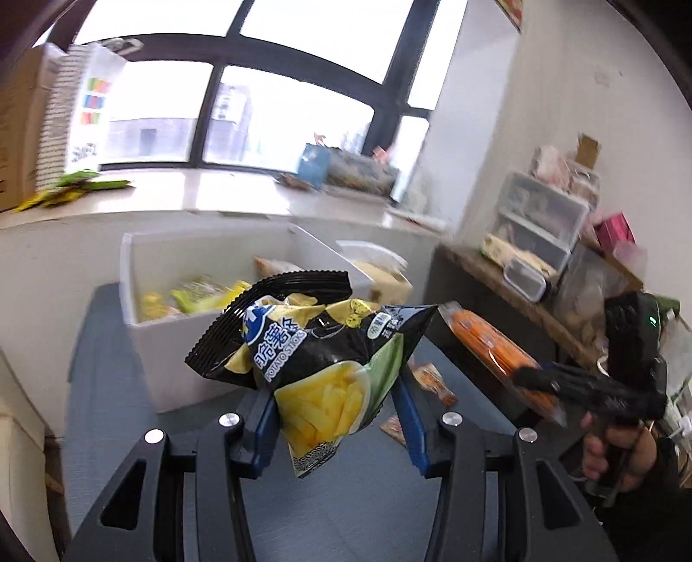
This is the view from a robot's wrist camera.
- Need to know the nearer one: the blue-grey table @ <346, 497> or the white bin @ <147, 267>.
- the blue-grey table
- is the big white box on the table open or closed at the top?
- open at the top
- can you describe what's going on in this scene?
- a gripper is holding up a shiny black and yellow snack bag over a blue-grey table, with a white box and a few other packets behind it. on the right, someone's hand is holding another black gripper device next to an orange packaged item. there are big windows at the back and a cluttered shelf with plastic containers along the wall.
- Please report the distance between the lens and the surface at <395, 381>.
- around 115mm
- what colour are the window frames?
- black or very dark
